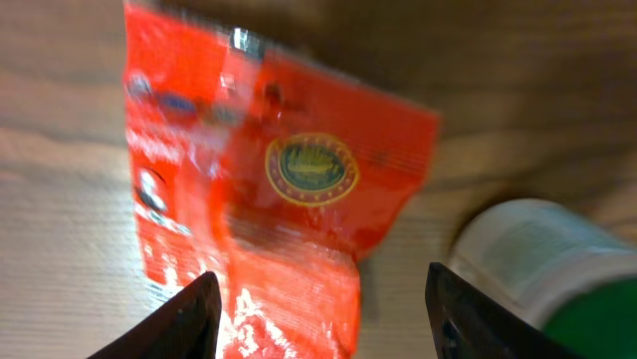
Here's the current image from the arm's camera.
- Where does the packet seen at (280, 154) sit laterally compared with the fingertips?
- It comes to 1.2 cm left.
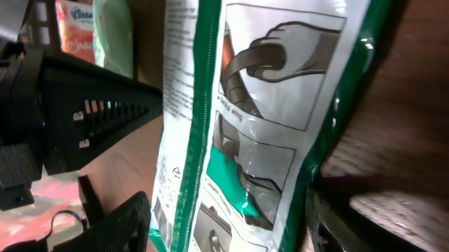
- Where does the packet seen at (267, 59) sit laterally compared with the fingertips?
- It comes to 1.9 cm right.
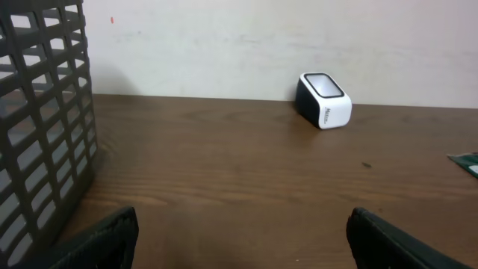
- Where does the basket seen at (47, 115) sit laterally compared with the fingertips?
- It comes to 17.4 cm left.
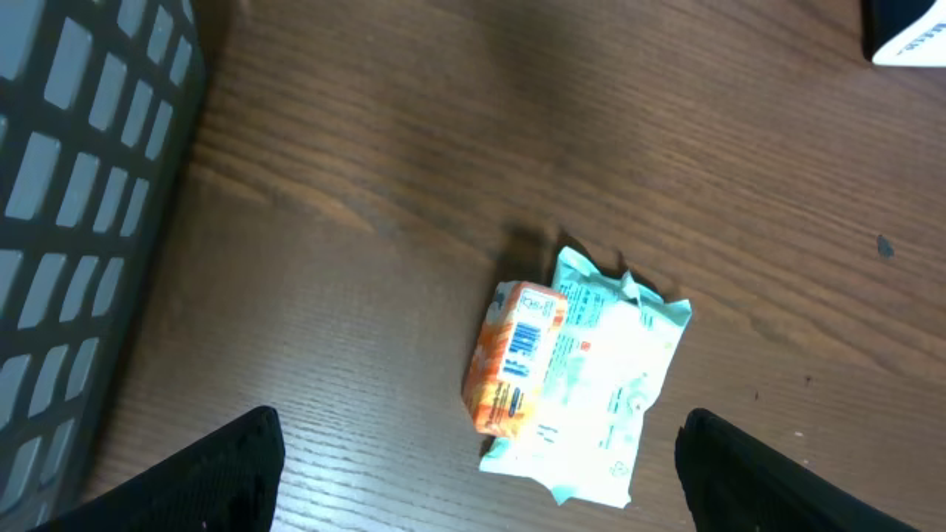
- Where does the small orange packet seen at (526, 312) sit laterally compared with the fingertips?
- It comes to 2.5 cm right.
